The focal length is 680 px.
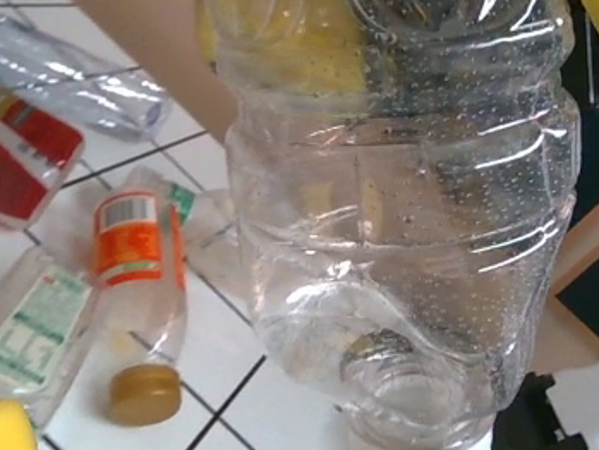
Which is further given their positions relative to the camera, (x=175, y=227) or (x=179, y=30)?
(x=179, y=30)

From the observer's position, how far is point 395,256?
0.339ft

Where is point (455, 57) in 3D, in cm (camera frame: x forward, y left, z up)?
(9.1, -2.2, 2.3)

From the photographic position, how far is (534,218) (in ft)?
0.341

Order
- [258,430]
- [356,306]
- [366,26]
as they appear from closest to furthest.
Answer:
[366,26]
[356,306]
[258,430]

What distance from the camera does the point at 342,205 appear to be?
10.1 cm

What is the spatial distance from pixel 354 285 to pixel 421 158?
0.93 inches

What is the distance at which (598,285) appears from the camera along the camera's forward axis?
0.708 metres

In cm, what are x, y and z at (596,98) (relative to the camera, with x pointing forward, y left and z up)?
(15.8, -7.2, 3.1)

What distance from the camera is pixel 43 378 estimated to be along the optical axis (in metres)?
0.332

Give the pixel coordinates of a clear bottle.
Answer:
(395,201)

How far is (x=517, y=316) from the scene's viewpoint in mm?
112

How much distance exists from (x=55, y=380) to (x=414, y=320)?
0.891 ft

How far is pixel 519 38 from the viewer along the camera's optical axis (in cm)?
9.3

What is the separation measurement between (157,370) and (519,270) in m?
0.328

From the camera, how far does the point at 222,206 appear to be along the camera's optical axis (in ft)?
2.120

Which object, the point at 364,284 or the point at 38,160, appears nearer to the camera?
the point at 364,284
